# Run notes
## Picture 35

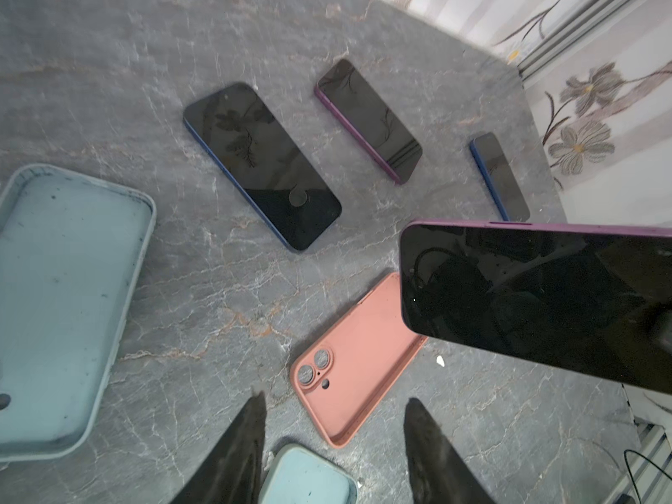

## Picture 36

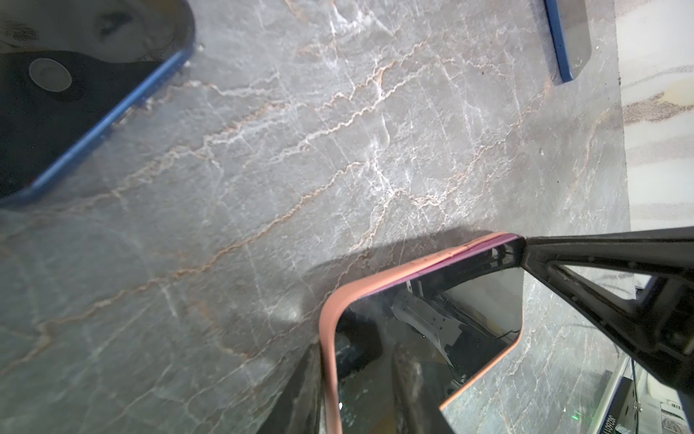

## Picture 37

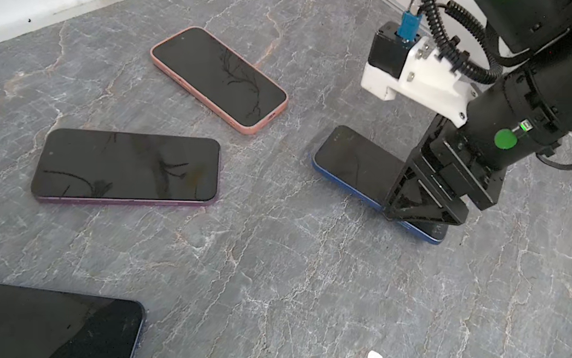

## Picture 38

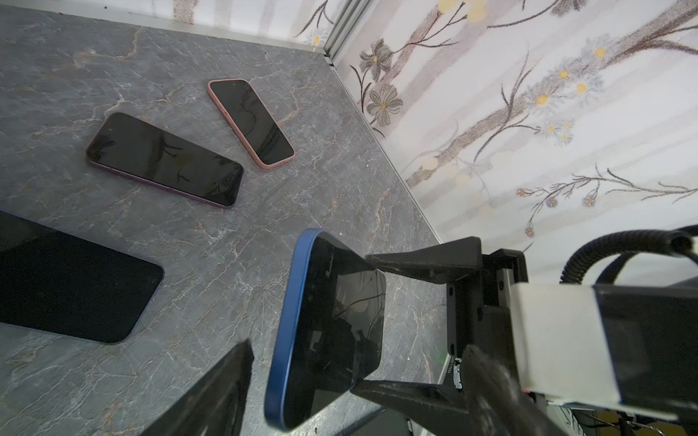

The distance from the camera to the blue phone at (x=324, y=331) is 105mm.
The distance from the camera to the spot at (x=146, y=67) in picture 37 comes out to 447mm.
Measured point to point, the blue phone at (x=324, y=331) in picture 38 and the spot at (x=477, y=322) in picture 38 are 114mm apart.
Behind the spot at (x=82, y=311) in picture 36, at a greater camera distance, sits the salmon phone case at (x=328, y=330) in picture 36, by 27mm.
